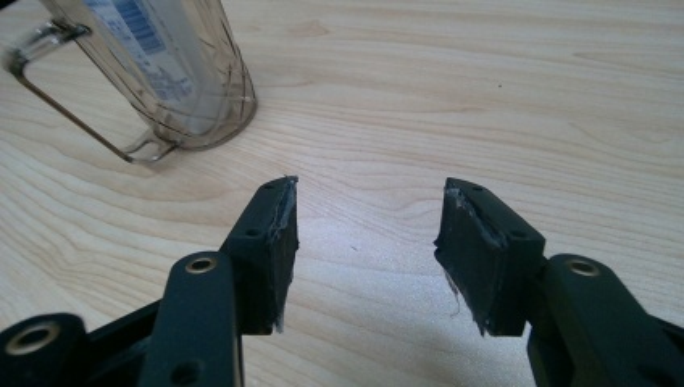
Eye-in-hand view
Question: What's the distance from my viewpoint to the spot at 517,141? Reply in plain English.
Answer: The camera depth at the spot at 517,141 is 18.2 centimetres.

Question: Verify: the spot at 234,28 has smaller depth from the camera than the spot at 562,320. (Y/N)
Answer: N

Question: Distance between the spot at 234,28 and the spot at 33,282 please
Reply in plain English.
Answer: Taking depth into account, the spot at 234,28 and the spot at 33,282 are 24.7 centimetres apart.

Question: How far away does the spot at 605,165 sit from the point where this was shot? Reply in plain English.
Answer: From the viewpoint of this photo, the spot at 605,165 is 16.3 centimetres away.

Question: Tell me the distance between the spot at 454,257 and the spot at 517,141. Reply in plain English.
Answer: Measured point to point, the spot at 454,257 and the spot at 517,141 are 11.5 centimetres apart.

Question: Any idea how far the spot at 165,60 is from the spot at 562,320? Reply in plain English.
Answer: Straight-line distance, the spot at 165,60 to the spot at 562,320: 19.1 centimetres.

Question: Which one is closer to the lens, the spot at 33,282 or the spot at 454,257, in this image? Reply in plain English.
Answer: Of the spot at 33,282 and the spot at 454,257, the shallower in depth is the spot at 454,257.

Question: Could you estimate how far the spot at 165,60 is from the camera? Reply in plain English.
Answer: The spot at 165,60 sits 17.3 centimetres from the camera.

